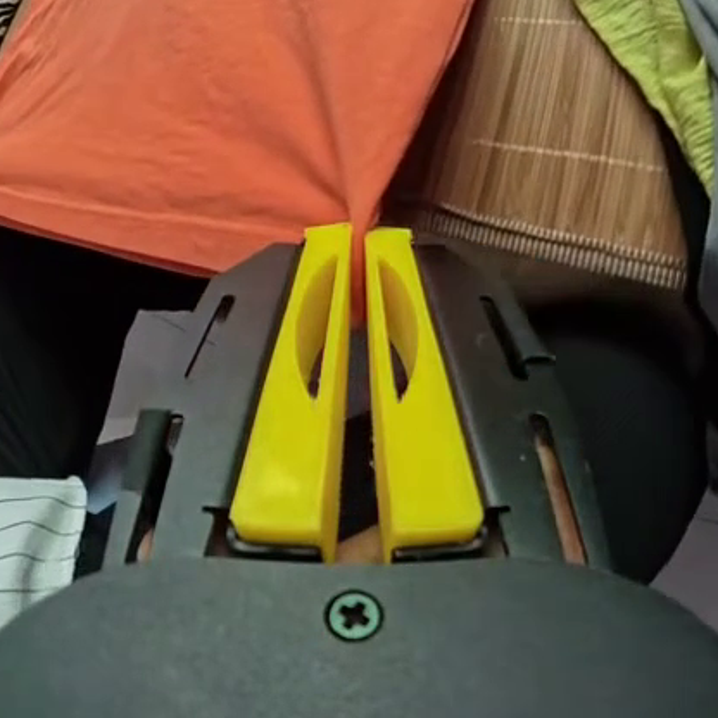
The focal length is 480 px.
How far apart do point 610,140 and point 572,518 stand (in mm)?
159

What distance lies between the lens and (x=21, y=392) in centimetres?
39.0

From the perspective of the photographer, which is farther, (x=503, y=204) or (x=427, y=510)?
(x=503, y=204)

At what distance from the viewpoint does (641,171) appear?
15.6cm

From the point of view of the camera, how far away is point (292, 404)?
80mm

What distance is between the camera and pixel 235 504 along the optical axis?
0.224 feet

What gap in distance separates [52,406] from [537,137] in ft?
1.488

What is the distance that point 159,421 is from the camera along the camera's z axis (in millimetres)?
77

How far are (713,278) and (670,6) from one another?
0.364 feet

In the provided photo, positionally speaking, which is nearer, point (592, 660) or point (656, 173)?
point (592, 660)

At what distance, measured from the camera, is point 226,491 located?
69mm

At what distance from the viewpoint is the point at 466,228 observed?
0.192 metres

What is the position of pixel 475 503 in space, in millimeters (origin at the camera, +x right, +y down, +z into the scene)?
(16, 21, 68)

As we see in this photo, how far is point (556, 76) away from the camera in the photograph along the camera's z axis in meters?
0.171

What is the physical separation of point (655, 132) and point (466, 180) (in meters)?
0.081

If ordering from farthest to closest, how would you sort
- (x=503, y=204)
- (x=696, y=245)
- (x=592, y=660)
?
(x=503, y=204)
(x=696, y=245)
(x=592, y=660)

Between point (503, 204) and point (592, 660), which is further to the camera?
point (503, 204)

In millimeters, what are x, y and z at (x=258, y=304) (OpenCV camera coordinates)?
(-20, -11, 95)

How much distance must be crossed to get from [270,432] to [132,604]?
0.033 metres

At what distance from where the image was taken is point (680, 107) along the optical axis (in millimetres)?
136

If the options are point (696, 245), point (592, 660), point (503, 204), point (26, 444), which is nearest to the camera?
point (592, 660)

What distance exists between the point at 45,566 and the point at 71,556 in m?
0.016

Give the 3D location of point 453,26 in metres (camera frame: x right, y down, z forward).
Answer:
(0.043, -0.146, 0.178)
